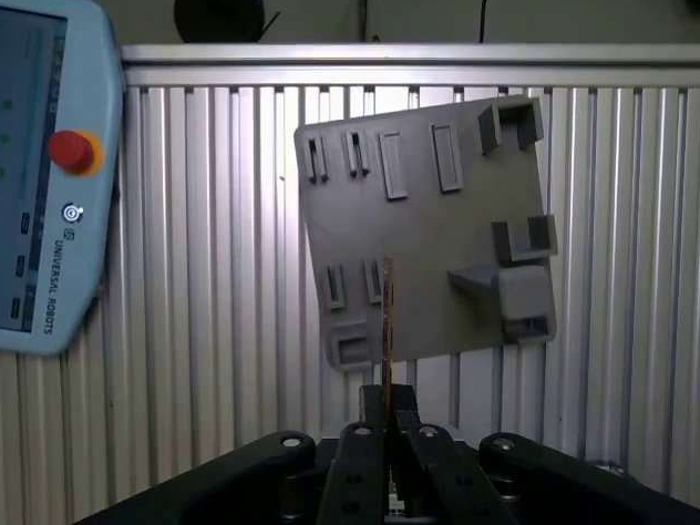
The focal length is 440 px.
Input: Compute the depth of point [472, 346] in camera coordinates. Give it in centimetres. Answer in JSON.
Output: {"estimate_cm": 38.7}
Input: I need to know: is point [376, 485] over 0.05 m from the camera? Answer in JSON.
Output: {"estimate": true}
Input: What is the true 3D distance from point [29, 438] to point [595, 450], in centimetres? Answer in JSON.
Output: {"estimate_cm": 52.2}
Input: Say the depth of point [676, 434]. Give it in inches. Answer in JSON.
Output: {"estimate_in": 15.6}
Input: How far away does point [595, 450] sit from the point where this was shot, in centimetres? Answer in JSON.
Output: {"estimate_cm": 39.8}
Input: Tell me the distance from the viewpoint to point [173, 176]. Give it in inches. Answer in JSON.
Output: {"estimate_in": 15.1}
